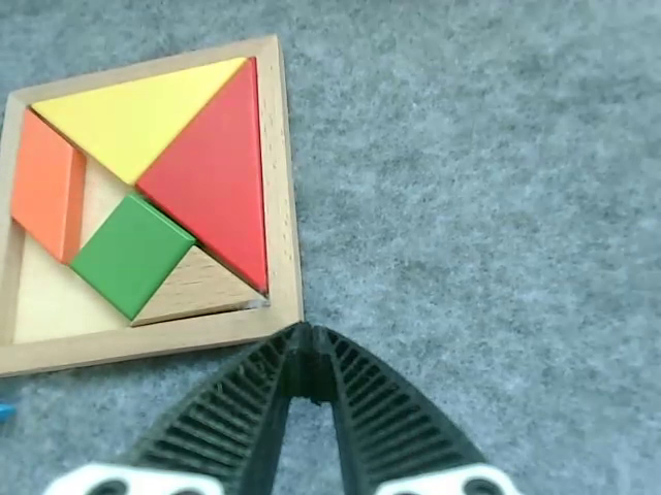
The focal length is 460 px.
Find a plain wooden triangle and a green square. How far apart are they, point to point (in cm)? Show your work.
Plain wooden triangle: pixel (196, 289), depth ~ 15.2 cm
Green square: pixel (130, 253), depth ~ 16.0 cm
Gap in the image plane ~ 2.8 cm
Depth gap = 16.0 - 15.2 = 0.8 cm
Total distance = sqrt(gap in the image plane**2 + depth gap**2) = sqrt(2.8**2 + 0.8**2) = 2.9 cm
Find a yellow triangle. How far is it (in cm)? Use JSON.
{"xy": [145, 108], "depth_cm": 17.9}
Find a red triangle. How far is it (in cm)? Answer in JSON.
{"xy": [212, 182], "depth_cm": 16.3}
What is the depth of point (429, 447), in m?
0.085
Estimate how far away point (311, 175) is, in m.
0.167
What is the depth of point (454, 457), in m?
0.083
